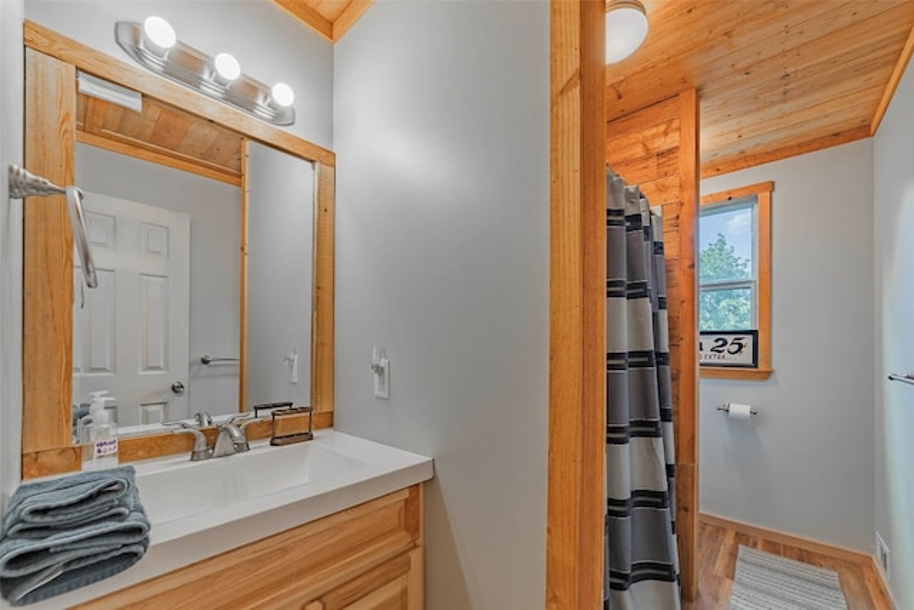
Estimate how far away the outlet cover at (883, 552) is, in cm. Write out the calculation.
Endpoints: (876, 531), (887, 579)
Actual size ~ 25.0 cm
Apparent size = sqrt((887 - 876)**2 + (579 - 531)**2) = 49 px
Focal length ~ 420 px
Distance = focal length * actual size / apparent size = 420 * 25.0 / 49 = 214.3 cm
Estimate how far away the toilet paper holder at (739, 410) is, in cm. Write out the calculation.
Endpoints: (716, 408), (757, 412)
Actual size ~ 27.4 cm
Apparent size = sqrt((757 - 716)**2 + (412 - 408)**2) = 41 px
Distance = focal length * actual size / apparent size = 420 * 27.4 / 41 = 280.7 cm
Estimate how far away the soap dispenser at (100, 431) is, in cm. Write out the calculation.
Endpoints: (100, 391), (100, 469)
Actual size ~ 21.3 cm
Apparent size = 469 - 391 = 78 px
Distance = focal length * actual size / apparent size = 420 * 21.3 / 78 = 114.7 cm
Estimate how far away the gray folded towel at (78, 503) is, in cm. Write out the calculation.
Endpoints: (4, 514), (137, 488)
Actual size ~ 25.5 cm
Apparent size = sqrt((137 - 4)**2 + (514 - 488)**2) = 136 px
Distance = focal length * actual size / apparent size = 420 * 25.5 / 136 = 78.8 cm
